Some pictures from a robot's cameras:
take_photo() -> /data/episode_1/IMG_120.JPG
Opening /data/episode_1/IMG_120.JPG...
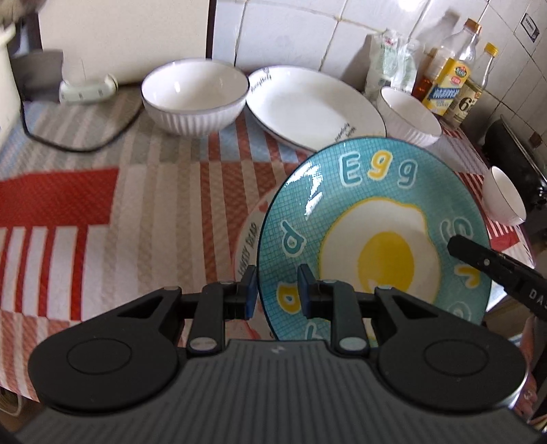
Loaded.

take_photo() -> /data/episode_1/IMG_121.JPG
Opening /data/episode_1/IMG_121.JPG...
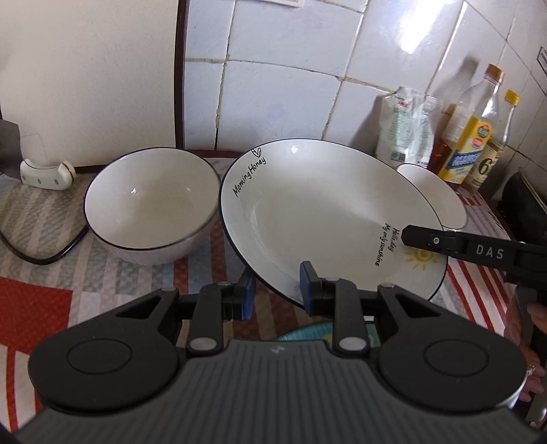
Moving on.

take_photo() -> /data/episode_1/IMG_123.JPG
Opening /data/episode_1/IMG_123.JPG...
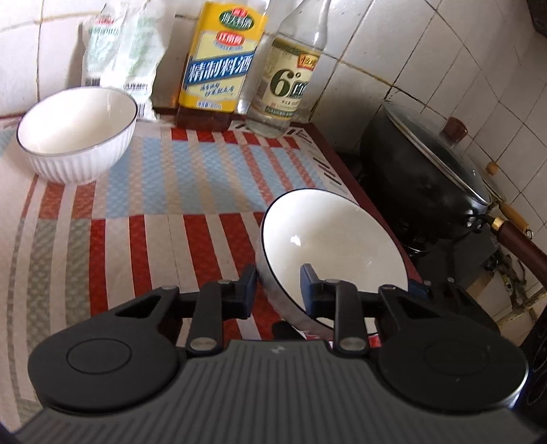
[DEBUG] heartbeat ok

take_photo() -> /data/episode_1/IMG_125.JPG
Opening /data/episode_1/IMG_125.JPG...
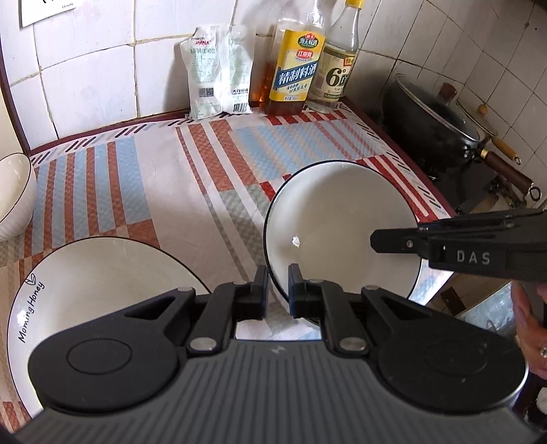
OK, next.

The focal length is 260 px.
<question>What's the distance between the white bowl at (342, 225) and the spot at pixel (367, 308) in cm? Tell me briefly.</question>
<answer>Roughly 11.2 centimeters in a straight line.</answer>
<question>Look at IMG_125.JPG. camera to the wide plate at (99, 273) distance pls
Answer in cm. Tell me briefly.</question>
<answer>The wide plate at (99, 273) sits about 17.8 centimeters away.</answer>
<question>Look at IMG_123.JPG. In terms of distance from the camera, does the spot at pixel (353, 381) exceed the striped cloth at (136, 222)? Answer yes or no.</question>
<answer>No</answer>
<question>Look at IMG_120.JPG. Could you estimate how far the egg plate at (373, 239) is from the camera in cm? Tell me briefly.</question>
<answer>Roughly 18.6 centimeters from the viewpoint.</answer>
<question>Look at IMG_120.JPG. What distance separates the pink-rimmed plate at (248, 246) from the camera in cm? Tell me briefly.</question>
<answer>The camera is 18.5 centimeters from the pink-rimmed plate at (248, 246).</answer>
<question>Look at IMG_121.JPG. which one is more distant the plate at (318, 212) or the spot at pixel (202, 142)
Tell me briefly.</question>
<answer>The spot at pixel (202, 142) is further.</answer>
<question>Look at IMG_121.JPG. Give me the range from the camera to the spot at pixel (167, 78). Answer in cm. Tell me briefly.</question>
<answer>Approximately 21.5 centimeters.</answer>
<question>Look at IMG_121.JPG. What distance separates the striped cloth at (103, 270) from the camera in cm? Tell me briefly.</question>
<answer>About 18.8 centimeters from the camera.</answer>
